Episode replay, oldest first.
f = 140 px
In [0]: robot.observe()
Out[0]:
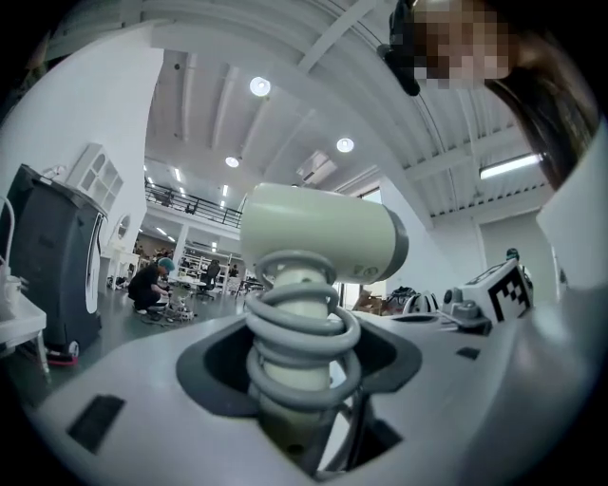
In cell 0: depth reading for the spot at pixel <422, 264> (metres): 2.68
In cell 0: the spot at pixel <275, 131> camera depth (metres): 4.35
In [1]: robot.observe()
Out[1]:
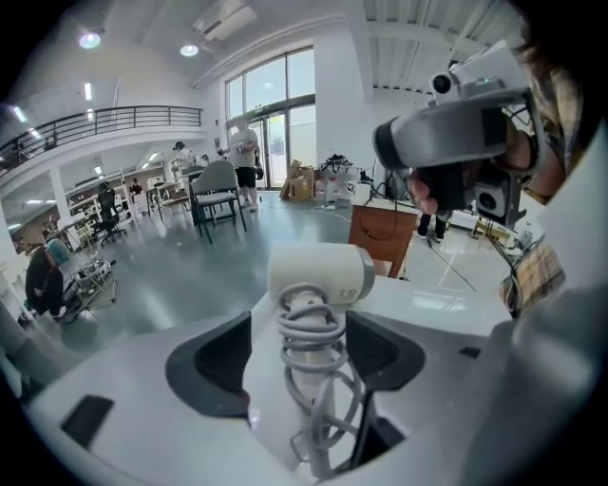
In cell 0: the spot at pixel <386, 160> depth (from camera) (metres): 1.48
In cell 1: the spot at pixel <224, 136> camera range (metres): 4.11
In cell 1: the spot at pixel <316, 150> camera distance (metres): 3.07
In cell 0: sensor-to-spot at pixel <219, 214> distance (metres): 5.73
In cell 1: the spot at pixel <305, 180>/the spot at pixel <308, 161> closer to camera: spot at pixel <305, 180>
